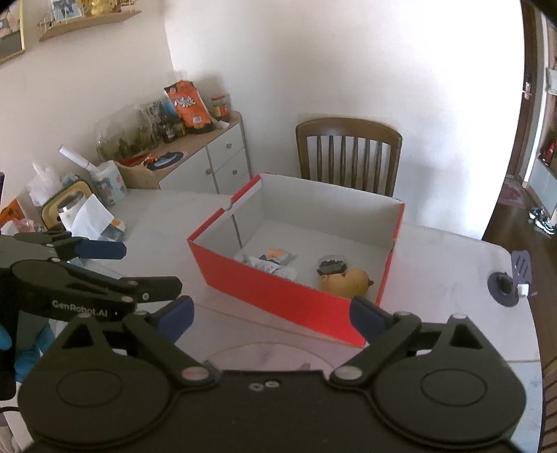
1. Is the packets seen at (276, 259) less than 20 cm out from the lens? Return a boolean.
False
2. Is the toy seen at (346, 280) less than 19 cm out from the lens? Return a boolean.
False
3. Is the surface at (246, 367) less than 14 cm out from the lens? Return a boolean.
False
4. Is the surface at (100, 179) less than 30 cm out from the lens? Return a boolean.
False
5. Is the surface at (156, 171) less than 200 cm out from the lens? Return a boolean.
True
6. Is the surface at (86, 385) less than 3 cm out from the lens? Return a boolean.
False
